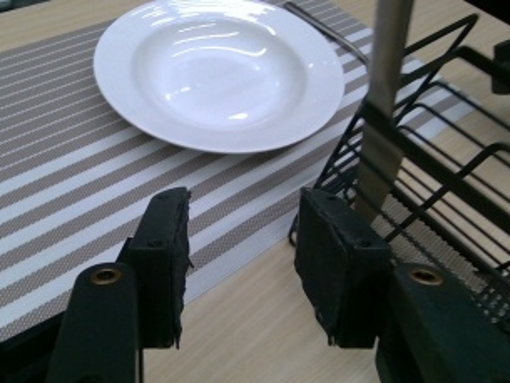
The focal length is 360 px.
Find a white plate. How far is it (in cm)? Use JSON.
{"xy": [219, 76], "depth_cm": 33.8}
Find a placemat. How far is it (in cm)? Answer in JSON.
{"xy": [52, 171], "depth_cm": 27.3}
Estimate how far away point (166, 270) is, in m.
0.076
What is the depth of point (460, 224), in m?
0.277
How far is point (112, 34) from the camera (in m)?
0.315
